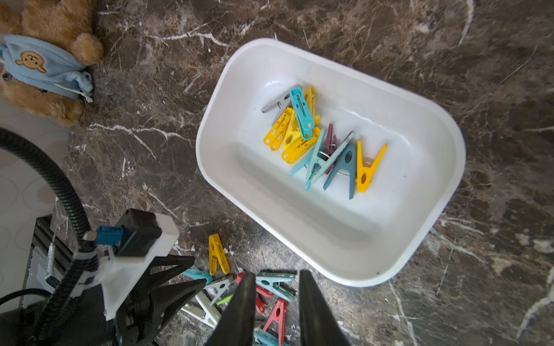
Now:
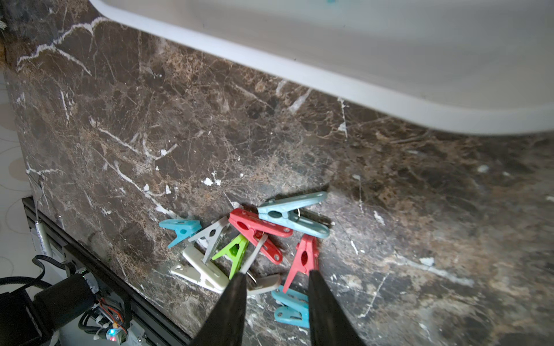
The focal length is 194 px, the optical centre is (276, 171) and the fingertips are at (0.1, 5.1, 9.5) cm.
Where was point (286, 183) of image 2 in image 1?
[274, 264]
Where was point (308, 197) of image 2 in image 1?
[285, 276]
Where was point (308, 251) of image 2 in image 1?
[281, 308]
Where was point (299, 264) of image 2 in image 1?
[274, 315]
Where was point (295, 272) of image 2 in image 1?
[271, 321]
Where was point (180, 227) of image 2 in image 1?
[197, 276]
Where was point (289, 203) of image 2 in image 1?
[274, 278]
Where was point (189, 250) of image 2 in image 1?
[200, 295]
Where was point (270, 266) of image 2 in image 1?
[255, 314]
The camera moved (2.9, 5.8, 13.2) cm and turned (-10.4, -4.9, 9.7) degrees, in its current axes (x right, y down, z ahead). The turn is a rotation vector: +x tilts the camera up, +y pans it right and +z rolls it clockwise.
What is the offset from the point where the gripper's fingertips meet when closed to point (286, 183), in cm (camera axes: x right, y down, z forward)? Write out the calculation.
Match in image 1: (274, 264)
Lens distortion: small, but non-square pixels can throw off triangulation
Depth ≈ 15.1 cm
Right of the camera = (x - centre x) · depth / focal length = (286 - 276) · 15.1 / 194 = 0.8 cm
Down from the camera = (y - centre y) · depth / focal length = (183 - 171) · 15.1 / 194 = 0.9 cm
From the fingertips = (right, down, depth) - fingertips = (0.8, 0.9, 15.1) - (0.1, 5.1, 9.5) = (0.7, -4.2, 5.6) cm
Would the fingertips close on that exact spot? no
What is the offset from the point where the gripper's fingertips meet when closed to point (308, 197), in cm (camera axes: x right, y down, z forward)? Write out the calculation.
Match in image 1: (285, 276)
Lens distortion: small, but non-square pixels can throw off triangulation
Depth ≈ 13.6 cm
Right of the camera = (x - centre x) · depth / focal length = (308 - 276) · 13.6 / 194 = 2.2 cm
Down from the camera = (y - centre y) · depth / focal length = (197 - 171) · 13.6 / 194 = 1.8 cm
From the fingertips = (right, down, depth) - fingertips = (2.2, 1.8, 13.6) - (0.1, 5.1, 9.5) = (2.1, -3.3, 4.1) cm
Would the fingertips close on that exact spot? no
